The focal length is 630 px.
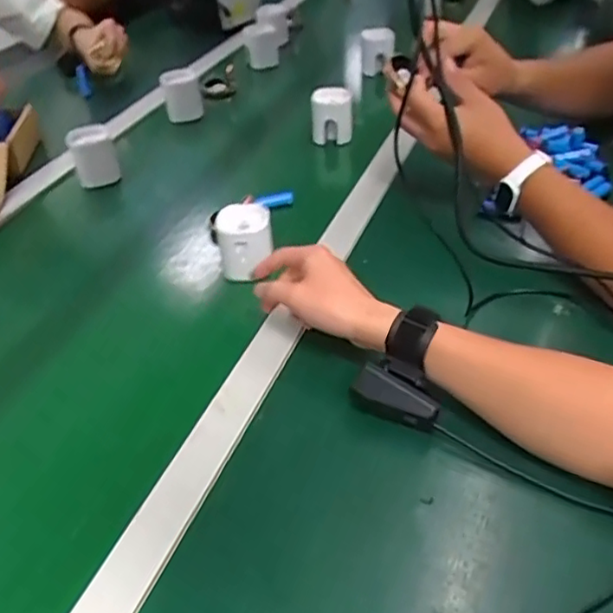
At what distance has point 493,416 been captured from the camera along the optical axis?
19.22 inches

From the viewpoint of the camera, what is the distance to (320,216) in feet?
3.667

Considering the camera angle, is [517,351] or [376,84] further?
[376,84]

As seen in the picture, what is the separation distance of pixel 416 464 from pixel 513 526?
0.084 m

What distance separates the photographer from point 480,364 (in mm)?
487

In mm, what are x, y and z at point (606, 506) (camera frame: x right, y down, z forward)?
(214, 143, 448)

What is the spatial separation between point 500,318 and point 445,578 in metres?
0.291

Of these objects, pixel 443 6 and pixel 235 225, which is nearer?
pixel 235 225

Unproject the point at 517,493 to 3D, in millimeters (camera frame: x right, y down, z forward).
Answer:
(155, 137, 463)

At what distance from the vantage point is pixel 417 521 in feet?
1.490

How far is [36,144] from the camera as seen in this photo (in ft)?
3.247

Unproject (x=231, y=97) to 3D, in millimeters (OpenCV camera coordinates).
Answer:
(-140, -391, 1178)

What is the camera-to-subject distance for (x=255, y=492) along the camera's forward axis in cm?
48.7

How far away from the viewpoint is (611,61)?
29.35 inches

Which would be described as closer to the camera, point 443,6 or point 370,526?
point 370,526

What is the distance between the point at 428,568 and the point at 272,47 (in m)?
1.137

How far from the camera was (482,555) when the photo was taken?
1.400 ft

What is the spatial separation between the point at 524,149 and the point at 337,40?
5.718 feet

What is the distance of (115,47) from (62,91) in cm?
26.5

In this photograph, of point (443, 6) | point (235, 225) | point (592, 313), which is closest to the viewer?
point (592, 313)

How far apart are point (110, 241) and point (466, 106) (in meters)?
0.562

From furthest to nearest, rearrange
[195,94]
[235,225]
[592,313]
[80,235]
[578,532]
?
[195,94]
[80,235]
[235,225]
[592,313]
[578,532]

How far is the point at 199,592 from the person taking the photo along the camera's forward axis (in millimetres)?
429
